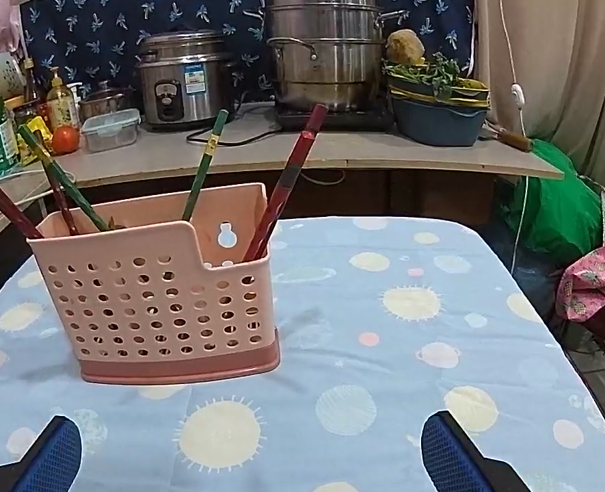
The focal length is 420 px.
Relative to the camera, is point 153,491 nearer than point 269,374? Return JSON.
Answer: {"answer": true}
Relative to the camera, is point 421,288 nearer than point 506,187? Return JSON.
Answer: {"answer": true}
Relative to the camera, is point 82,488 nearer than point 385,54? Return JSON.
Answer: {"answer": true}
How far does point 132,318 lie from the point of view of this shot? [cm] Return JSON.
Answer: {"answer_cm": 30.6}
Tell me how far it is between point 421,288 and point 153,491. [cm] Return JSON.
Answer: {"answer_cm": 33.6}
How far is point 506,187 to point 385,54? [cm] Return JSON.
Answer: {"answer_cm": 45.2}
